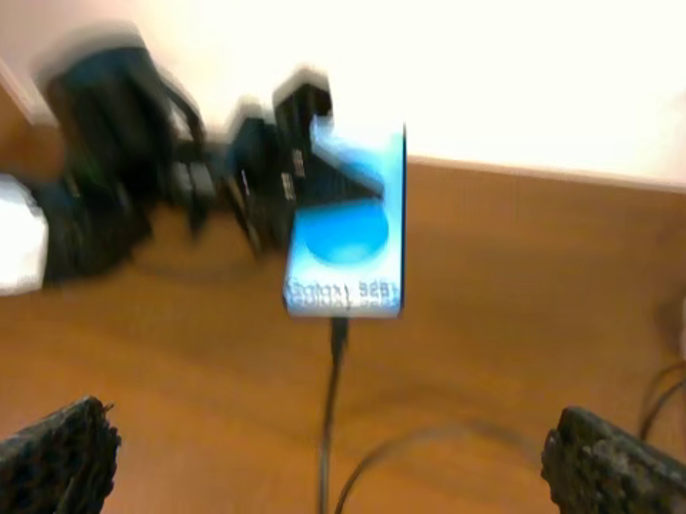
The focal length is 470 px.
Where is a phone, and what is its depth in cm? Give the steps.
Location: (346, 249)
Opposite edges: (295, 217), (403, 219)
Size in pixels = sqrt((403 - 295)**2 + (219 - 217)**2) = 108 px
Real size ~ 7.4 cm
Distance = focal length * real size / size in pixels = 470 * 7.4 / 108 = 32.2 cm
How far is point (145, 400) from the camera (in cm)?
53.4
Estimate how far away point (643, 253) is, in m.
0.580
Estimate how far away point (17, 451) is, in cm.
6.9
